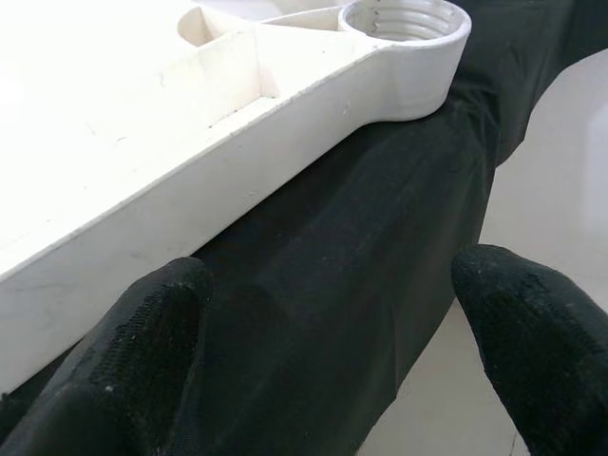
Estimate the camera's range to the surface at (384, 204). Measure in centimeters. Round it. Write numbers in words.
seventeen centimetres
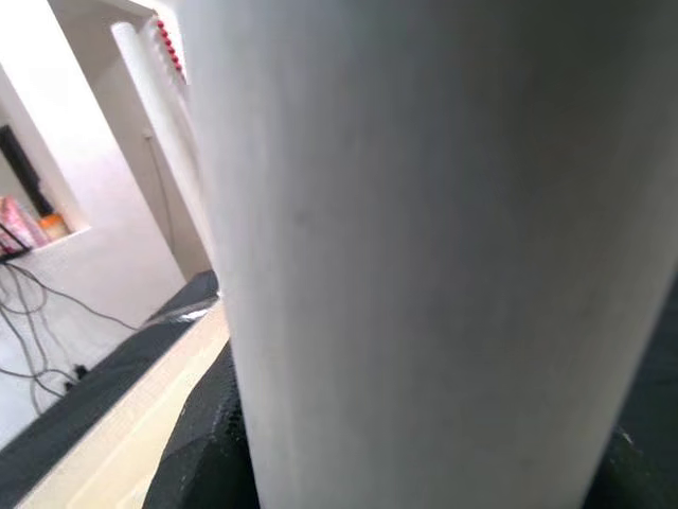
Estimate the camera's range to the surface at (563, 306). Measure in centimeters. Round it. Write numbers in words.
five centimetres
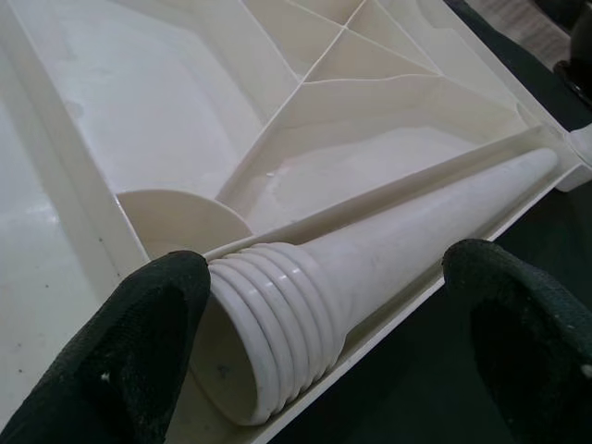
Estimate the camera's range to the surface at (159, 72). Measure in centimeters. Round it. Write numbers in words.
nineteen centimetres
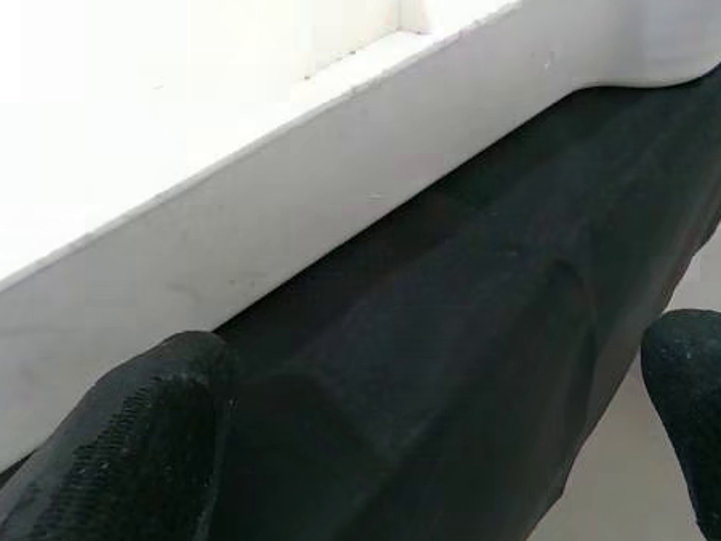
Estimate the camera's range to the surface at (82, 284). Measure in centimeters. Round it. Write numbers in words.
ten centimetres
